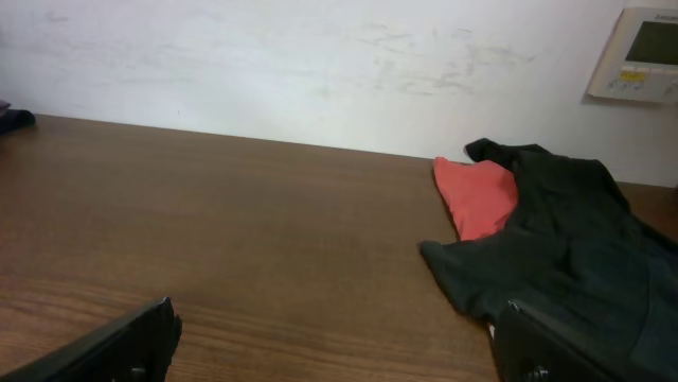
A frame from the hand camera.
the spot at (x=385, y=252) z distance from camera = 38.3 centimetres.
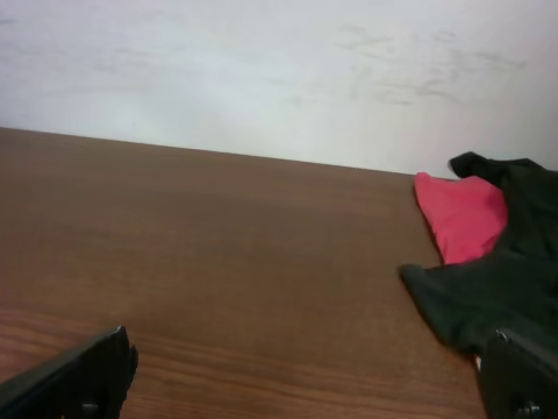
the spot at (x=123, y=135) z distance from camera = 65.8 centimetres.
